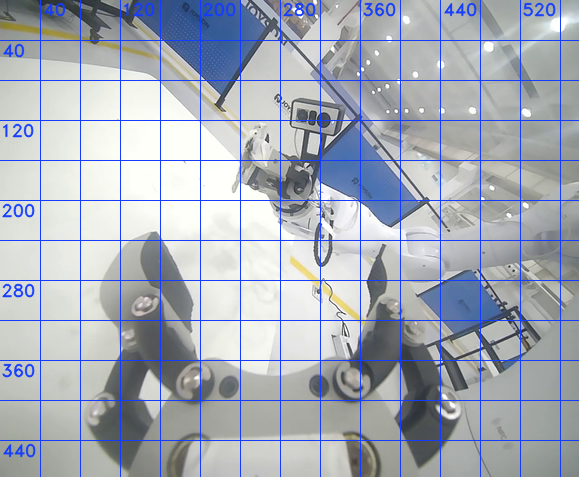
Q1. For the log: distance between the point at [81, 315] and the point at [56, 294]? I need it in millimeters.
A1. 29 mm.

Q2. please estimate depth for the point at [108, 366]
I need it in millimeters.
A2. 182 mm.

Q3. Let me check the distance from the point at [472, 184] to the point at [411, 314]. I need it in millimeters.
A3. 6617 mm.

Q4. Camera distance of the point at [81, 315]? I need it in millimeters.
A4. 189 mm.

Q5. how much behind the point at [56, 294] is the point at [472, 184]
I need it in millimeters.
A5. 4657 mm.

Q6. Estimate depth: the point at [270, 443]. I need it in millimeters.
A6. 51 mm.

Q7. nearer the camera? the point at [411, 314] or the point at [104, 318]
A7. The point at [411, 314].

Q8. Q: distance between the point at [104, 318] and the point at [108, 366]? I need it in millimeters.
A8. 45 mm.

